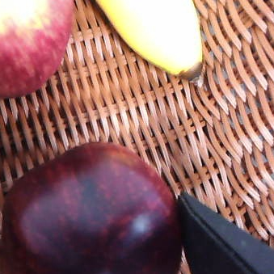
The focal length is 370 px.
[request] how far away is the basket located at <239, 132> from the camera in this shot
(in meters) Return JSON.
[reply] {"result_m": 0.169}
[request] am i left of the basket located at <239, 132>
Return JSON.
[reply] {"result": true}
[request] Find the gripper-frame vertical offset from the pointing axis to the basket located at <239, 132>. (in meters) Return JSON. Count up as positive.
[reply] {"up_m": 0.005}
